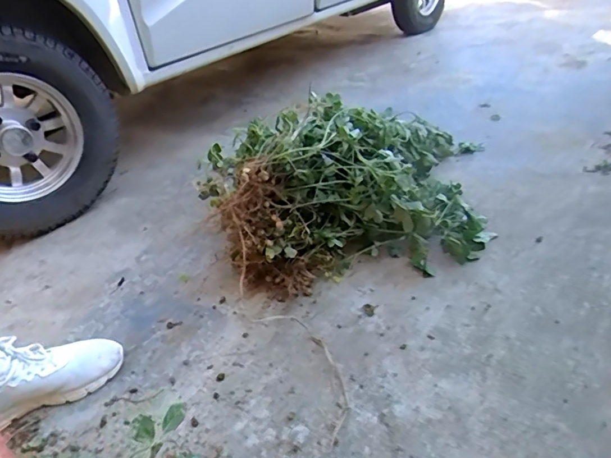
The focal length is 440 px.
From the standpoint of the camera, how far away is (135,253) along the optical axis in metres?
0.96

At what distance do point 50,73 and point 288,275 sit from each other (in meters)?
0.66

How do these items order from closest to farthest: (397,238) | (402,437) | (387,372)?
(402,437)
(387,372)
(397,238)

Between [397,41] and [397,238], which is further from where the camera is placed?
[397,41]

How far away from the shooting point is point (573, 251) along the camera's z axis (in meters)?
0.78

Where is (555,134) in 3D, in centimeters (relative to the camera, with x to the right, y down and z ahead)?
(61.9, -23.3, 110.1)

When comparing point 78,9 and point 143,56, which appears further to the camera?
point 143,56

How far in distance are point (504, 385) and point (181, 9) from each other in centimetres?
146.2

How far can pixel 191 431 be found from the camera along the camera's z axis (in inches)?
23.97

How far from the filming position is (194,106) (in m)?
1.64

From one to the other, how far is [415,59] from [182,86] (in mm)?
875

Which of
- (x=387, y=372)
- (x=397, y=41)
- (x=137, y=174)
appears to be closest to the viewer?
(x=387, y=372)

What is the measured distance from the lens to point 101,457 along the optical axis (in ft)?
1.95

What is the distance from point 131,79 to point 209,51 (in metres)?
0.25

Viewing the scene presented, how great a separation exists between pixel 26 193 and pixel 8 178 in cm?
4.6

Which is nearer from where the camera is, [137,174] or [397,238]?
[397,238]

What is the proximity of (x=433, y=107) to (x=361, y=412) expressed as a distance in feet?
3.33

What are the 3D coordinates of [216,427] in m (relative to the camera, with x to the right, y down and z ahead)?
(-0.123, 0.275, 0.614)

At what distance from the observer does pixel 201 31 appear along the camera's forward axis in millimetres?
1503

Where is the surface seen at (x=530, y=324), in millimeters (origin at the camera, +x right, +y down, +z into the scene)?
(347, 146, 684)

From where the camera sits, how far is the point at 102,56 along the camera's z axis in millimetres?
1016

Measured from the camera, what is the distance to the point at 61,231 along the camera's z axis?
1048mm

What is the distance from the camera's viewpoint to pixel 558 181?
945 millimetres
